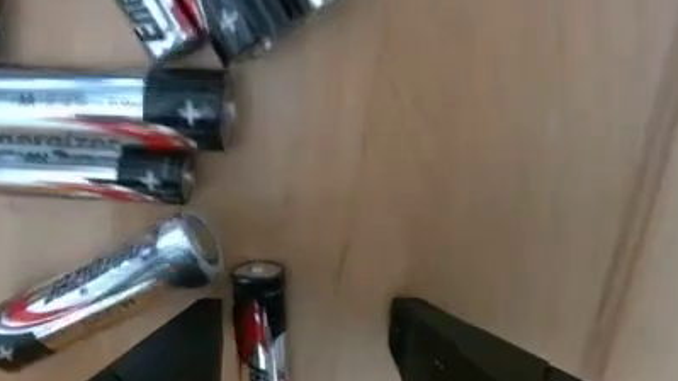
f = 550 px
How far do the arm's fingertips sit from the silvery Energizer battery at column 172, row 259?
I estimate 3.4 cm.
